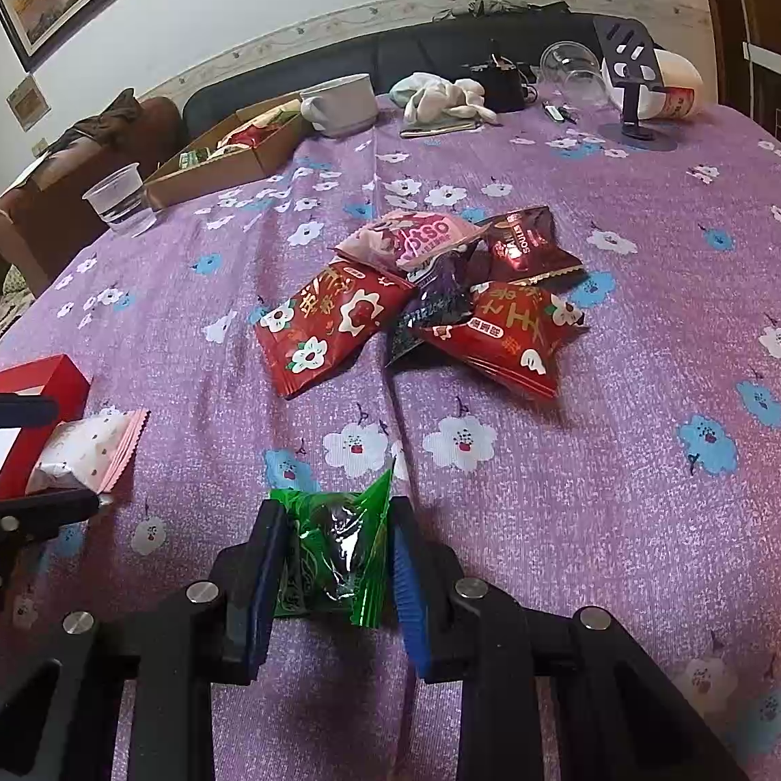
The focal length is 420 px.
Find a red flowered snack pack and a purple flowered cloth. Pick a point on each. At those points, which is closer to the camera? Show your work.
Red flowered snack pack: pixel (315, 330), depth ≈ 18.6 cm
Purple flowered cloth: pixel (676, 496), depth ≈ 9.7 cm
Depths: 9.7 < 18.6
Answer: purple flowered cloth
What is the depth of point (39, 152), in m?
1.727
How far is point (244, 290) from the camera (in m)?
0.239
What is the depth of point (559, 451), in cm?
12.3
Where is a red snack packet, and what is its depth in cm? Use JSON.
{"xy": [516, 326], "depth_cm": 12.8}
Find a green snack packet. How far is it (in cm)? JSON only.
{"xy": [334, 570], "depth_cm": 11.2}
